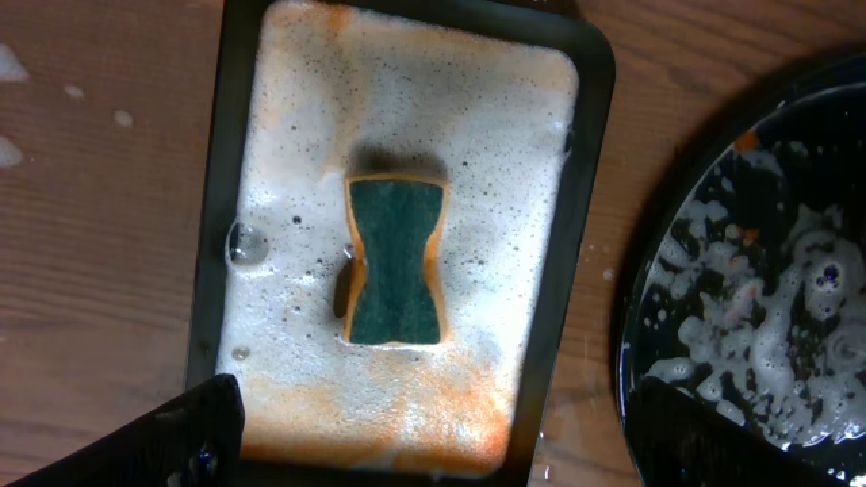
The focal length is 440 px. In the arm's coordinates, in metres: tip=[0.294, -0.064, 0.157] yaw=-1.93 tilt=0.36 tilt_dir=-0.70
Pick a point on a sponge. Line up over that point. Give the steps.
Sponge: pixel (394, 261)
Spot straight below the gripper: (402, 280)
Gap right in the picture ~ -0.004 m
Gap up in the picture ~ 0.010 m
Picture right, in the arm's axes = (cos(yaw), sin(yaw)) = (cos(-1.93), sin(-1.93)) = (-0.352, -0.936)
Picture up, in the arm's axes = (-sin(yaw), cos(yaw)) = (0.936, -0.352)
Move = gap right * picture right + gap up * picture up = -0.004 * (-0.352, -0.936) + 0.010 * (0.936, -0.352) = (0.011, 0.000) m
Target = tip + move = (0.294, -0.064) + (0.011, 0.000) = (0.305, -0.064) m
Length of the move = sqrt(0.011**2 + 0.000**2) = 0.011 m
Lined up before moving (within 0.02 m)? 0.011 < 0.02, so yes
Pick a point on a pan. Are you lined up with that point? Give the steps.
Pan: pixel (558, 257)
Spot straight below the gripper: (402, 280)
Gap right in the picture ~ 0.093 m
Gap up in the picture ~ 0.008 m
Picture right, in the arm's axes = (cos(yaw), sin(yaw)) = (cos(-1.93), sin(-1.93)) = (-0.352, -0.936)
Picture up, in the arm's axes = (-sin(yaw), cos(yaw)) = (0.936, -0.352)
Move = gap right * picture right + gap up * picture up = 0.093 * (-0.352, -0.936) + 0.008 * (0.936, -0.352) = (-0.025, -0.090) m
Target = tip + move = (0.294, -0.064) + (-0.025, -0.090) = (0.269, -0.154) m
Length of the move = sqrt((-0.025)**2 + (-0.090)**2) = 0.093 m
Lined up (within 0.02 m)? 0.093 >= 0.02, so no
